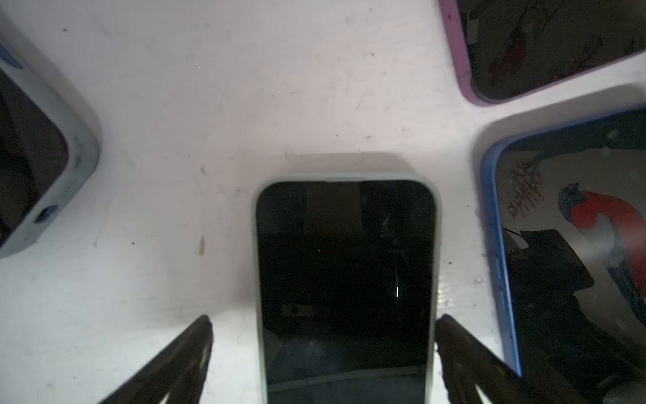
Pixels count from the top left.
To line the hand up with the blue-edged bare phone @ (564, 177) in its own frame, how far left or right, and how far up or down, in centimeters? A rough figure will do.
right by 9 centimeters, then up by 6 centimeters
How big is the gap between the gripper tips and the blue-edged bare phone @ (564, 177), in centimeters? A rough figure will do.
11 centimeters
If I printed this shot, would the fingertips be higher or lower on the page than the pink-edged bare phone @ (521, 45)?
lower
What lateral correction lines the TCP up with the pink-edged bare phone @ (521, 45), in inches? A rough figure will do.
right by 3 inches
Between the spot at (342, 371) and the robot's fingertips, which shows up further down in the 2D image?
the spot at (342, 371)
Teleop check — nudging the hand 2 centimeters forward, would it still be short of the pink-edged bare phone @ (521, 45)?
yes
